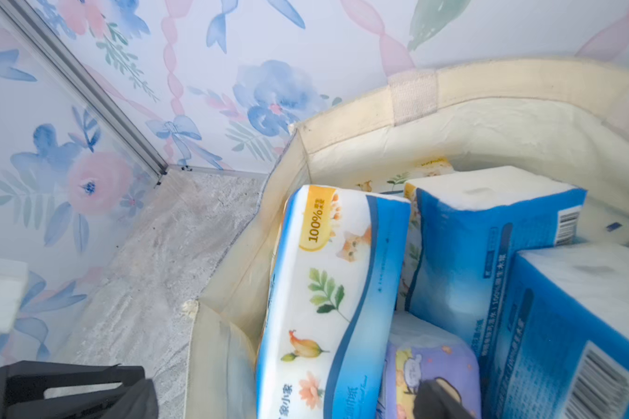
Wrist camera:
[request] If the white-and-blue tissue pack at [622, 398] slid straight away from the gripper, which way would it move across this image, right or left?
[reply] Right.
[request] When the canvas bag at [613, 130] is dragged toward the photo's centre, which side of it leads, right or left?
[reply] Left.
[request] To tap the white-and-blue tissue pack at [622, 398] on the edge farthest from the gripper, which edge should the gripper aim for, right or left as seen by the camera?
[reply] Right.
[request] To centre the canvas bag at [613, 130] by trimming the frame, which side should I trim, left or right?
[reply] Left.
